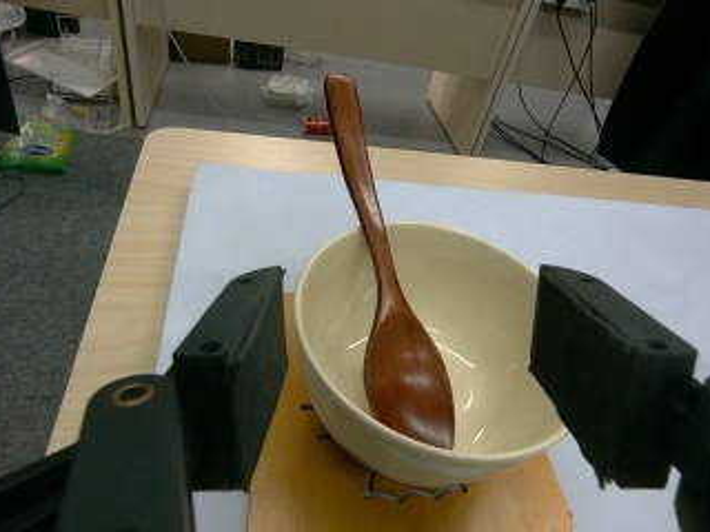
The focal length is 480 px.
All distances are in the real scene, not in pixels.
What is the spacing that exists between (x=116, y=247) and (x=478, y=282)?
226mm

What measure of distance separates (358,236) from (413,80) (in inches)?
94.91

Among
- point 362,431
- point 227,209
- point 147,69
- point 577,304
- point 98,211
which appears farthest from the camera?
point 147,69

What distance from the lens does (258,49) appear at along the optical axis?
2.108m

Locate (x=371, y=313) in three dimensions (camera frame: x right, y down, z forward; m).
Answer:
(0.008, 0.024, 0.240)

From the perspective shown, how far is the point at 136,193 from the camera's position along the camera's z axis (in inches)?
13.90

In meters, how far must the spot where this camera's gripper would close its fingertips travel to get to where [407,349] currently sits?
0.101

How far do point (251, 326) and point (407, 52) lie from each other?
1663mm

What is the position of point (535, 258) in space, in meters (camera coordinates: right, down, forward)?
(0.134, -0.006, 0.351)

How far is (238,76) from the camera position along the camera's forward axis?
2.058 meters

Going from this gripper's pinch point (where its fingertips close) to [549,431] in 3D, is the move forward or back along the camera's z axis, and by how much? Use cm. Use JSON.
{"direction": "forward", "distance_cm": 6.0}

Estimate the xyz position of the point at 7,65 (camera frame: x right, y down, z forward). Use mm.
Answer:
(-1160, -672, 1636)

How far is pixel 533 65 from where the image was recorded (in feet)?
5.386

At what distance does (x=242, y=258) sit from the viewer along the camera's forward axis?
0.295 meters

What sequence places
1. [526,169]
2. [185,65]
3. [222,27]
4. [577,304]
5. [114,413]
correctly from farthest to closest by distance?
[185,65] > [222,27] > [526,169] > [577,304] > [114,413]

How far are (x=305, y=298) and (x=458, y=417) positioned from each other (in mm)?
98

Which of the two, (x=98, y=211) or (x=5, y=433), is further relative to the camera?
(x=98, y=211)

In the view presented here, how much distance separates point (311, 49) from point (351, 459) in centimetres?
152.6

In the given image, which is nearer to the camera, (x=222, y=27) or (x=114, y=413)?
(x=114, y=413)

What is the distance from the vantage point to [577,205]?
41.9 cm

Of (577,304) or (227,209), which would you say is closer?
(577,304)

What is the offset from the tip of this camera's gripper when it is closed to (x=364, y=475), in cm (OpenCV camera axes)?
(-0.9, 8.3, 9.3)

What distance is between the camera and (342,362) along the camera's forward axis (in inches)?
8.99

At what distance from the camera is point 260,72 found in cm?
214.2

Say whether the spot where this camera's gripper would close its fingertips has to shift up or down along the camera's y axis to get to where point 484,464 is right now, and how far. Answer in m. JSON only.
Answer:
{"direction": "down", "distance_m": 0.057}

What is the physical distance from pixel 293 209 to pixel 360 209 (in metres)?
0.125

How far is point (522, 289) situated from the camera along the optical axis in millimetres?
227
